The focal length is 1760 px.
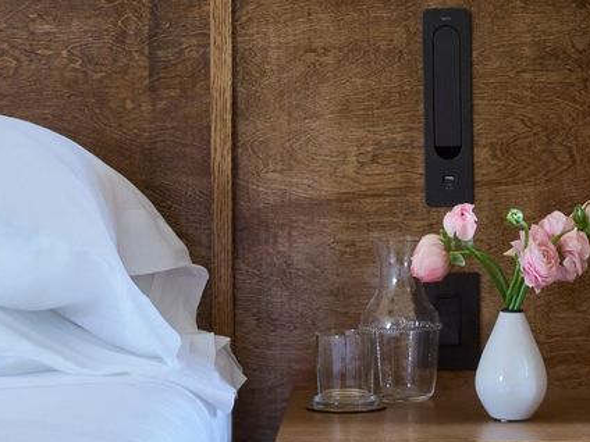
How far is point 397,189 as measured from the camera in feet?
6.86

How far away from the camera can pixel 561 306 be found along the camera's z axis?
6.82 feet

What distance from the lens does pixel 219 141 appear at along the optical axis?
6.91 ft

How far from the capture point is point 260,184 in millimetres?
2112

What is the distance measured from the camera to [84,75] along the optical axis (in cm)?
215

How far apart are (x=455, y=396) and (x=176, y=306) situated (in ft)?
1.12

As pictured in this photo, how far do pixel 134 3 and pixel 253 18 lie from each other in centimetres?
15

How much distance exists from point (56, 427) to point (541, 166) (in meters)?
0.80

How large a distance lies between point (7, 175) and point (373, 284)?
1.65 ft

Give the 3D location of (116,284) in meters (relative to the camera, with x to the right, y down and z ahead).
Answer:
(-0.17, 0.06, 1.75)

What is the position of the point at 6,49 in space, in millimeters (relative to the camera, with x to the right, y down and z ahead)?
(-343, -204, 2166)

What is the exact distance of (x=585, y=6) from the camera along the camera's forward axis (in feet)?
6.77

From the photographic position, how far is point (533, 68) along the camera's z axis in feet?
6.79

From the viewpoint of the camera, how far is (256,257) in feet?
6.94

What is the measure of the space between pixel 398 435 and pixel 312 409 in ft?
0.56

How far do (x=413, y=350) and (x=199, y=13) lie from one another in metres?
0.49

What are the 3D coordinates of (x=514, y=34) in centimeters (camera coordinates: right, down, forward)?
(26, -22, 207)

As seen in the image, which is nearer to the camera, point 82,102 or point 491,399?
point 491,399

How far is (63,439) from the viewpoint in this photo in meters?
1.44
